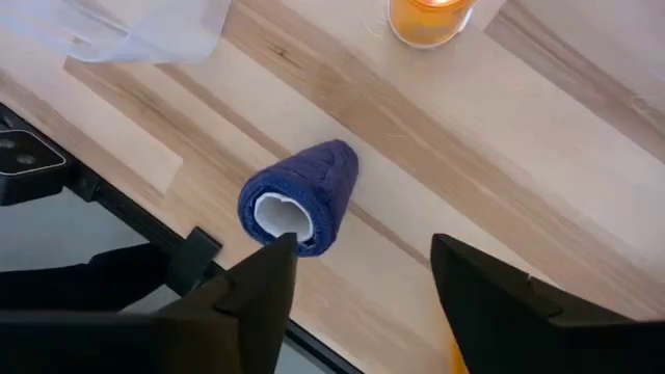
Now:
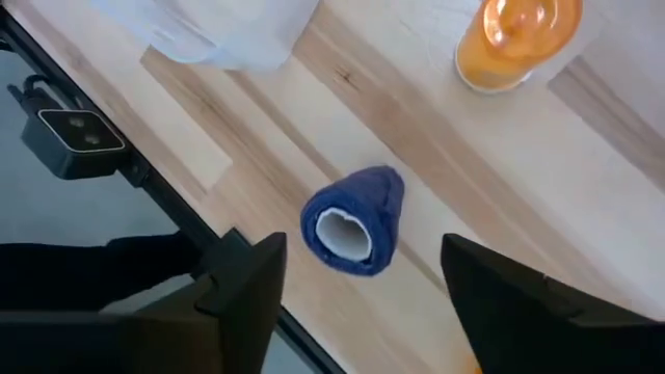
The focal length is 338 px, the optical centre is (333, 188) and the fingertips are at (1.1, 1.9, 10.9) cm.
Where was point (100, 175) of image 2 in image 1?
[45, 195]
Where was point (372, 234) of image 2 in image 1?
[311, 213]
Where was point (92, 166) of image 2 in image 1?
[34, 187]
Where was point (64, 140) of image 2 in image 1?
out of view
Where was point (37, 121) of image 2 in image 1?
out of view
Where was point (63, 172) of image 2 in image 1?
[2, 199]
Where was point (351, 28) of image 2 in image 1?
[279, 1]
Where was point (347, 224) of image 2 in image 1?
[285, 207]
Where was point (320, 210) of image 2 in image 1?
[255, 195]
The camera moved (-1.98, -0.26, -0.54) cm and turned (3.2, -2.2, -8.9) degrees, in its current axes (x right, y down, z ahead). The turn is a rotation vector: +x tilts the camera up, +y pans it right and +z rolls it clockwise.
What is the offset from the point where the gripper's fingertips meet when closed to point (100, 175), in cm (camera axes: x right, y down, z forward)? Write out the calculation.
In image 1: (45, 195)
Lens distortion: small
Without the rotation = (45, 195) rotated by (-3.2, 2.2, 8.9) degrees = (68, 171)
Parallax in x = 68 − 100 = -32 px
Pixels from centre = 68 − 333 = -265 px
Depth = (focal length × move right − pixels from centre × move ahead) ÷ parallax = (338 × (-1.98) − (-265) × (-0.54)) ÷ (-32) = (-669.24 − 143.1) ÷ (-32) = -812.34 ÷ (-32) = 25.4 cm
Right of the camera ≈ -17.7 cm
Down from the camera ≈ -1.0 cm
From the fingertips = (right, down, depth) − fingertips = (-17.7, -1.0, 25.4) − (1.1, 1.9, 10.9) = (-18.8, -2.9, 14.5) cm
If I closed now, would that point be between the fingertips? no
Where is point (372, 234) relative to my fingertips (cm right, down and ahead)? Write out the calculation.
In image 1: (311, 213)
Lens distortion: small
Without the rotation = (311, 213) rotated by (-3.2, 2.2, 8.9) degrees = (319, 229)
Parallax in x = 319 − 372 = -53 px
Pixels from centre = 319 − 333 = -14 px
Depth = (focal length × move right − pixels from centre × move ahead) ÷ parallax = (338 × (-1.98) − (-14) × (-0.54)) ÷ (-53) = (-669.24 − 7.56) ÷ (-53) = -676.8 ÷ (-53) = 12.8 cm
Right of the camera = (x − centre x) × depth ÷ focal length = (372 − 333) × 12.8 ÷ 338 = 1.5 cm
Down from the camera = (y − centre y) × depth ÷ focal length = (234 − 188) × 12.8 ÷ 338 = 1.7 cm
From the fingertips = (right, down, depth) − fingertips = (1.5, 1.7, 12.8) − (1.1, 1.9, 10.9) = (0.4, -0.2, 1.9) cm
If I closed now, would that point be between the fingertips? no
